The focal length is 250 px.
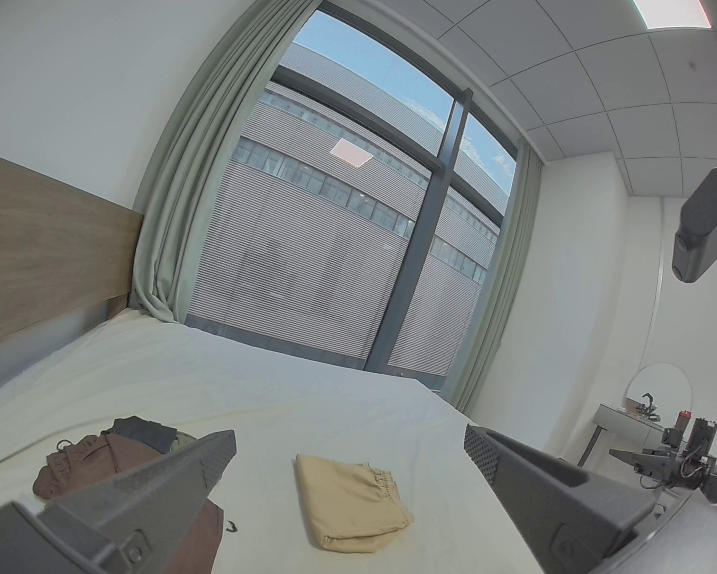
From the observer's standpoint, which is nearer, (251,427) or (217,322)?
(251,427)

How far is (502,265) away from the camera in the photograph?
1.94 meters

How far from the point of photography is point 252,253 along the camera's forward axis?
134.9cm

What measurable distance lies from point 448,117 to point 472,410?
8.644ft

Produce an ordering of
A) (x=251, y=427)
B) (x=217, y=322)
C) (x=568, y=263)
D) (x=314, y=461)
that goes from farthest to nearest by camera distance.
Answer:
1. (x=568, y=263)
2. (x=217, y=322)
3. (x=251, y=427)
4. (x=314, y=461)

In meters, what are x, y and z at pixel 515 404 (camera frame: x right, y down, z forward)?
(1.347, 0.962, 1.737)

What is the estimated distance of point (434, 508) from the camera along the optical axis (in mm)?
484

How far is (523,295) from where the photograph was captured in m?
2.03

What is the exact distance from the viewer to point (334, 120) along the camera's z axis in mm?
1461

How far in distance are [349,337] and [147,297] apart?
4.130 ft

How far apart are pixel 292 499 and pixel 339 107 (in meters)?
1.93

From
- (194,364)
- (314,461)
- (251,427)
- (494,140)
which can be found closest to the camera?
(314,461)

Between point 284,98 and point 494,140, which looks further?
point 494,140

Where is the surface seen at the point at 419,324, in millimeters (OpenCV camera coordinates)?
(463, 277, 1834)

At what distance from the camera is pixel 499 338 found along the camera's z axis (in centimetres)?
203.6

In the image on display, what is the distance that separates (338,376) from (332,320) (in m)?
0.44

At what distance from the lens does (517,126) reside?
1892mm

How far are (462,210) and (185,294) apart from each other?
2061 millimetres

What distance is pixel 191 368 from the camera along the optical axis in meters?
0.73

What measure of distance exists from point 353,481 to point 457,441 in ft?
2.24

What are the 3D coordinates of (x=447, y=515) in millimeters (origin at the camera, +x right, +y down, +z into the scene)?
(243, 588, 463)

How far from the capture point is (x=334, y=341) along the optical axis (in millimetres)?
1656
